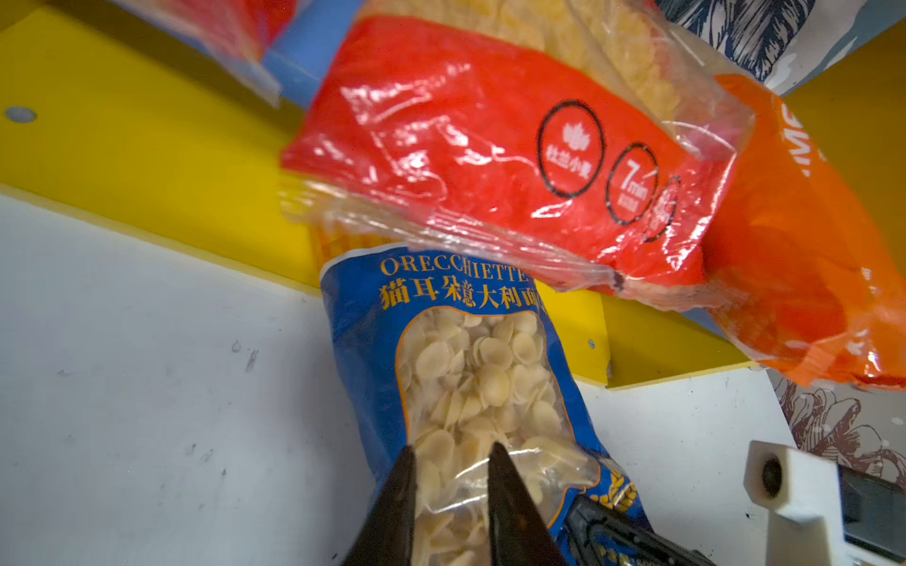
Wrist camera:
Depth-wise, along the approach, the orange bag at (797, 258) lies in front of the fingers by 0.048 meters.
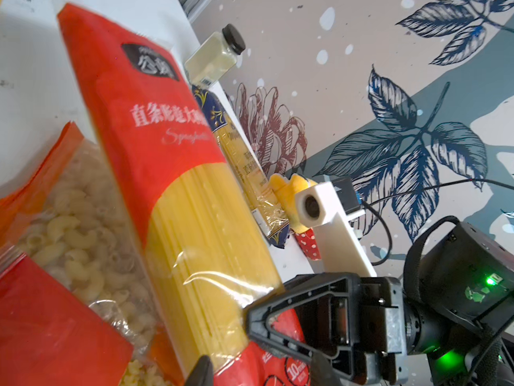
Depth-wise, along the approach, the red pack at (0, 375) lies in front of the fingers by 0.024 meters.
